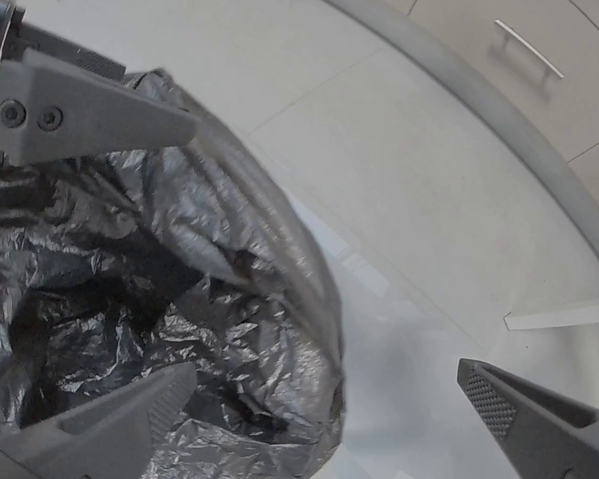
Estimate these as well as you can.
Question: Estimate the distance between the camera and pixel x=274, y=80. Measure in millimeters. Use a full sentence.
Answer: The camera is separated from pixel x=274, y=80 by 469 millimeters.

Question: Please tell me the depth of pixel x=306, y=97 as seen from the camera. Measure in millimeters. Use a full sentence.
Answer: The camera depth at pixel x=306, y=97 is 468 millimeters.

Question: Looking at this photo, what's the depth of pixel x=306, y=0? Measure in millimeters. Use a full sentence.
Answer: Pixel x=306, y=0 appears at a camera distance of 575 millimeters.

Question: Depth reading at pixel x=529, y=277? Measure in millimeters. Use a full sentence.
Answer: From where the picture was taken, pixel x=529, y=277 is about 437 millimeters away.

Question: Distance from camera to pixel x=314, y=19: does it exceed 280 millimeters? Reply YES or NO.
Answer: YES

